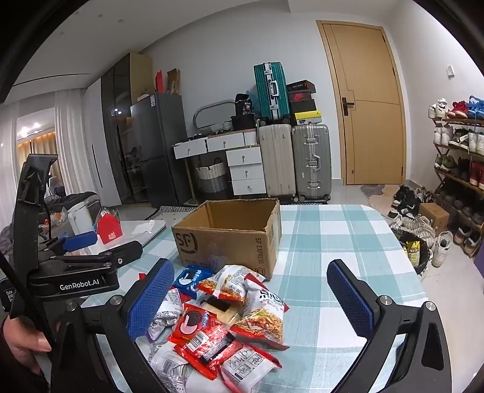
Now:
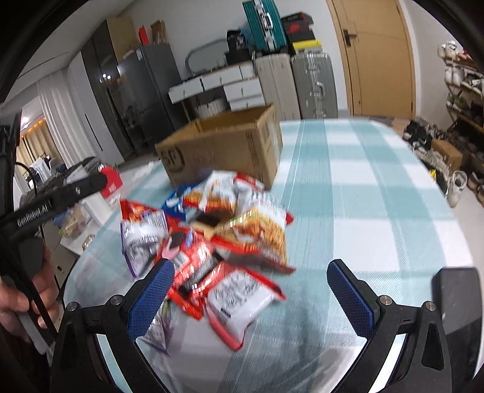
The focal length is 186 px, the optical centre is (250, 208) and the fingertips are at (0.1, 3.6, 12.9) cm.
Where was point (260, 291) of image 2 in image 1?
[264, 363]
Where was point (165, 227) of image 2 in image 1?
[181, 304]
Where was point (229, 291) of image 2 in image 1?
[241, 362]
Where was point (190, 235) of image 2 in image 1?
[205, 316]
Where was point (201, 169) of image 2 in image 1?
[212, 256]
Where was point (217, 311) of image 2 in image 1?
[231, 375]
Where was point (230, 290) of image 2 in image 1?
[242, 361]
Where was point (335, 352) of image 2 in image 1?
out of view
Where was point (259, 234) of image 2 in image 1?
[265, 325]
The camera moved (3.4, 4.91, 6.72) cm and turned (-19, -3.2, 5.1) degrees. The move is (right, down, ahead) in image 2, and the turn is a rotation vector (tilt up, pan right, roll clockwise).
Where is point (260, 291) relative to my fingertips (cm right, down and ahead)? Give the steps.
Match in image 1: (264, 363)
Lens distortion: too large to triangulate
Estimated depth ≈ 15.7 cm
Right of the camera ≈ 0.9 cm
Down from the camera ≈ 7.5 cm
From the fingertips = (right, down, depth) - fingertips = (0.9, 7.5, 15.7) - (0.1, 3.6, 12.9) = (0.8, 3.9, 2.8) cm
Would the fingertips close on that exact spot? no
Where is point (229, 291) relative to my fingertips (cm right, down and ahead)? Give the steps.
Match in image 1: (241, 362)
Lens distortion: noticeable, but triangulation still works here
With the camera's turn undone = (241, 362) rotated by (19, 3.2, -5.1) degrees = (261, 278)
Shift in x = 261 - 229 = 32 px
Pixels from centre = 261 - 250 = 11 px
Depth = (focal length · move right - pixels from centre · move ahead) / shift = (186 · 3.4 - 11 · 6.72) / 32 = (632.4 - 73.92) / 32 = 558.48 / 32 = 17.5 cm
Right of the camera ≈ -2.1 cm
Down from the camera ≈ 8.3 cm
From the fingertips = (right, down, depth) - fingertips = (-2.1, 8.3, 17.5) - (0.1, 3.6, 12.9) = (-2.2, 4.7, 4.6) cm
Would the fingertips close on that exact spot? no
